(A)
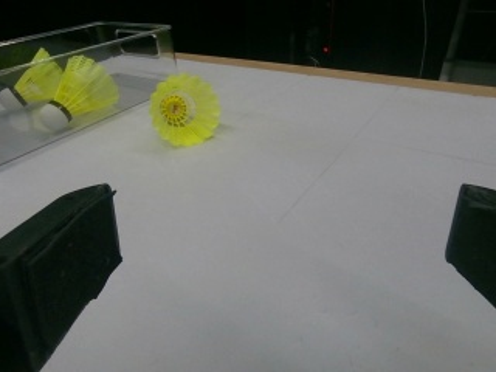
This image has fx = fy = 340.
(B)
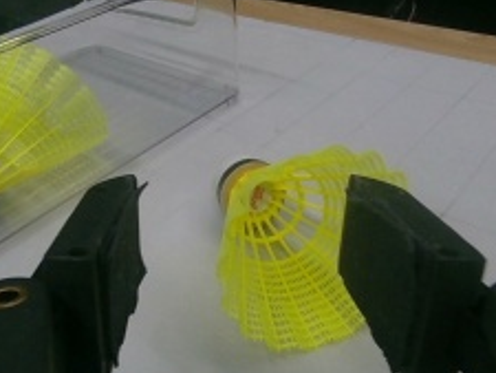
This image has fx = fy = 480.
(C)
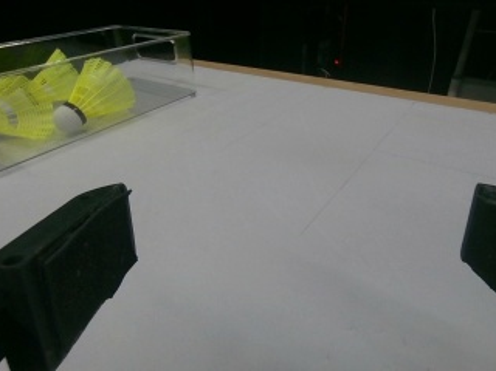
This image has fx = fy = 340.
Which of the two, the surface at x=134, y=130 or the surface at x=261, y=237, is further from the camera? surface at x=134, y=130
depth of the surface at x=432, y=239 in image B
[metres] 0.079
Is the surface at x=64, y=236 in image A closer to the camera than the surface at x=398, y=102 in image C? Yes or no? Yes
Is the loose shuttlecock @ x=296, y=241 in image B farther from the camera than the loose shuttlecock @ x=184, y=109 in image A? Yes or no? No
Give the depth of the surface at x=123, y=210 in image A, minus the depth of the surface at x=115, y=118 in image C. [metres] -0.131
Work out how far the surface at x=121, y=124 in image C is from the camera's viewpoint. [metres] 0.375
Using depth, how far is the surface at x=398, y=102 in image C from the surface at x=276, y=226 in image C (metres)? 0.274
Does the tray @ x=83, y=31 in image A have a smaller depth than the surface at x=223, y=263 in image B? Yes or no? No
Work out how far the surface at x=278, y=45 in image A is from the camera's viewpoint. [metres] 1.592
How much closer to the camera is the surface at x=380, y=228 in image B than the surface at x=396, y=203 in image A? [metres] 0.137
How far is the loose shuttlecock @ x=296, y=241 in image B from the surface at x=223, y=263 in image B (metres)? 0.049
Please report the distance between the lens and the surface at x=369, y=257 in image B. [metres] 0.093
